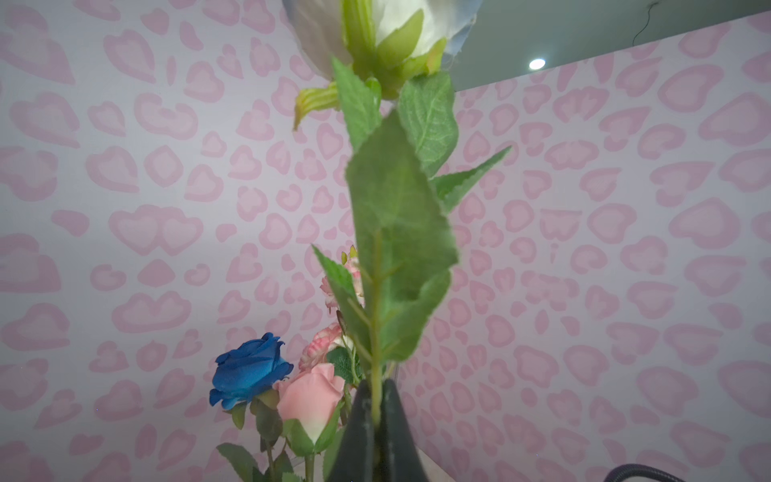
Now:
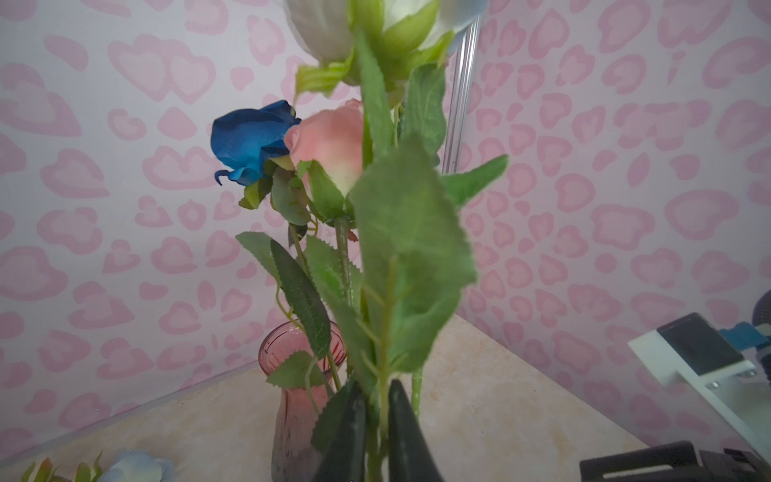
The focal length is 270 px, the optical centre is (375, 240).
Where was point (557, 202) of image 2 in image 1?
[488, 336]
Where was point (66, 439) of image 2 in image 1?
out of view
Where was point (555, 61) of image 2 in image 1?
[478, 228]
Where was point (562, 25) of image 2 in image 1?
[481, 205]
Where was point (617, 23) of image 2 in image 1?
[515, 214]
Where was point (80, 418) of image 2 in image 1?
out of view
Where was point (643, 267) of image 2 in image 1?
[556, 404]
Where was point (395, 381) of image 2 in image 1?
on the gripper
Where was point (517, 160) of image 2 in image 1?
[456, 296]
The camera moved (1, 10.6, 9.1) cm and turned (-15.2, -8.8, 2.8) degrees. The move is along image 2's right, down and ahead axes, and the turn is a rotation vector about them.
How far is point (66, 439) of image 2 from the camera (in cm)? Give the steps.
In image 1: out of view, so can't triangulate
Estimated depth: about 42.1 cm
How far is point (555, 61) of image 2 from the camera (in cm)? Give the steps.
In image 1: (478, 228)
Lens distortion: small, but non-square pixels can throw off triangulation
Estimated depth: about 53.0 cm
